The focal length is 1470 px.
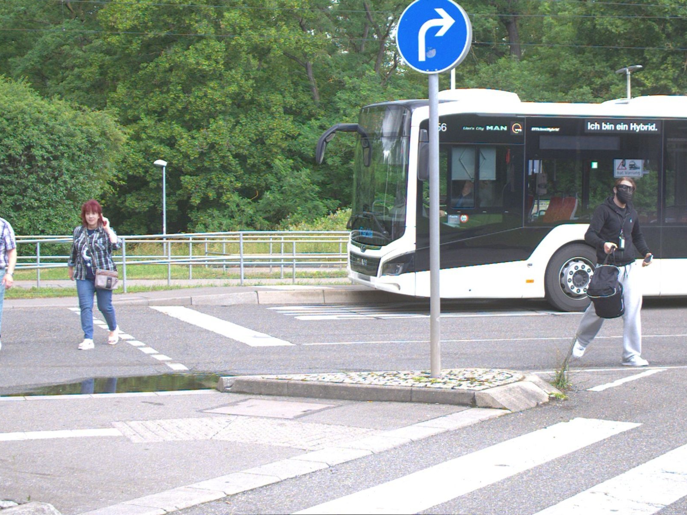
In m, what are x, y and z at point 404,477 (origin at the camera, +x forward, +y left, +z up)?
(8.34, -0.34, -1.24)

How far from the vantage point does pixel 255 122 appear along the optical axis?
62.2 metres

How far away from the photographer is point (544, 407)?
10928 mm

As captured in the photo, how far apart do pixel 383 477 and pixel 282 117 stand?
5456 cm

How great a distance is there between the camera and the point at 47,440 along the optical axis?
9357 millimetres

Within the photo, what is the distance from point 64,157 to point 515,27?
119 feet

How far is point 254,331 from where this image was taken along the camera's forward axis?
17367mm

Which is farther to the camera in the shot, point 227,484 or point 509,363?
point 509,363

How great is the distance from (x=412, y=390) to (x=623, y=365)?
3.67 meters

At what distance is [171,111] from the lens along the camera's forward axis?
6695 centimetres

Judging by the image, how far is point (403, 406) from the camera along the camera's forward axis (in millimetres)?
10946

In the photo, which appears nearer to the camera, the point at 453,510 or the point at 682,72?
the point at 453,510

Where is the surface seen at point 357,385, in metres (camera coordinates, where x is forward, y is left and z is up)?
(11.32, -0.11, -0.97)

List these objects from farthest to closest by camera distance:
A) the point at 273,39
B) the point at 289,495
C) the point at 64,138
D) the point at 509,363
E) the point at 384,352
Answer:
the point at 273,39 → the point at 64,138 → the point at 384,352 → the point at 509,363 → the point at 289,495

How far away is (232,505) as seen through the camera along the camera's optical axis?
7572mm

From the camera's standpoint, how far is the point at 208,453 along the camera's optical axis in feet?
29.2

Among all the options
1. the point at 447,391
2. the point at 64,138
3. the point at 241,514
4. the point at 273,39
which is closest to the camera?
the point at 241,514

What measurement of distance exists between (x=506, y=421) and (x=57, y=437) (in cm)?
314

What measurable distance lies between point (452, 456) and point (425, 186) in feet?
35.2

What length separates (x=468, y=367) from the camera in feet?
45.1

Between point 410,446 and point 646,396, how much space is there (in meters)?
3.13

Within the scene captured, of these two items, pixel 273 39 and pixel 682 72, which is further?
pixel 273 39

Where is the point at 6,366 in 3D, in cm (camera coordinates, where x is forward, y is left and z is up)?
(1368, 314, -101)
